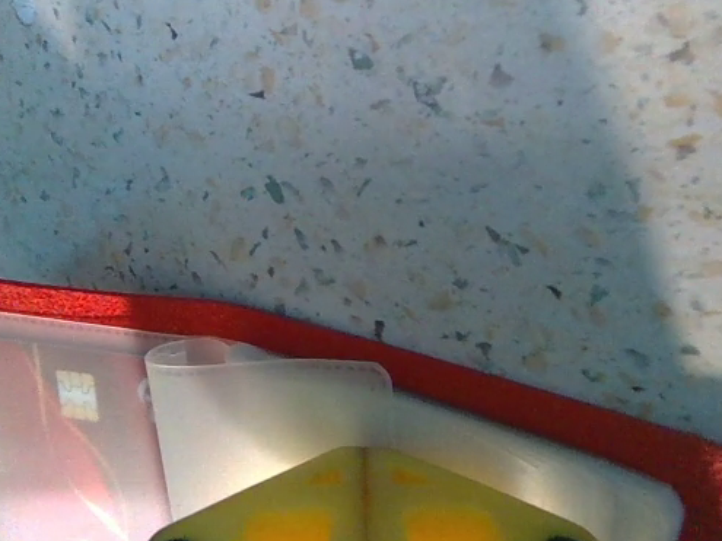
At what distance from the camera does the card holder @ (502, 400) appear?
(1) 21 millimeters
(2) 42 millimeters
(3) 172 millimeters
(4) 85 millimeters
4
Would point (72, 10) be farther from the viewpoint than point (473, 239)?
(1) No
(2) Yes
2
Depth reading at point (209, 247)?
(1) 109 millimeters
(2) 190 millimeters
1
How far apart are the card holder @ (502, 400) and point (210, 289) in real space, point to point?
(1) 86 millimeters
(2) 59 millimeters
2
